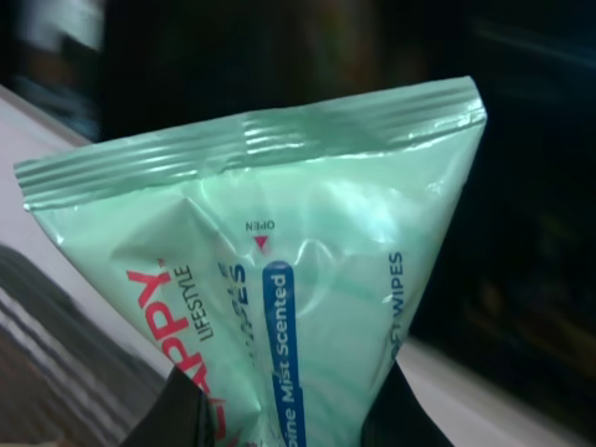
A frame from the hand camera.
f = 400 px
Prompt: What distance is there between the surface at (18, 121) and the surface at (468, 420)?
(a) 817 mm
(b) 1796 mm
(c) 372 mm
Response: a

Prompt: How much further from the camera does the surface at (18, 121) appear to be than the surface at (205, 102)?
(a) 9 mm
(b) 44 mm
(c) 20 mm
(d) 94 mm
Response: d

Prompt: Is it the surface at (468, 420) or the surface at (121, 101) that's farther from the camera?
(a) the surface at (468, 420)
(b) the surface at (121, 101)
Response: b

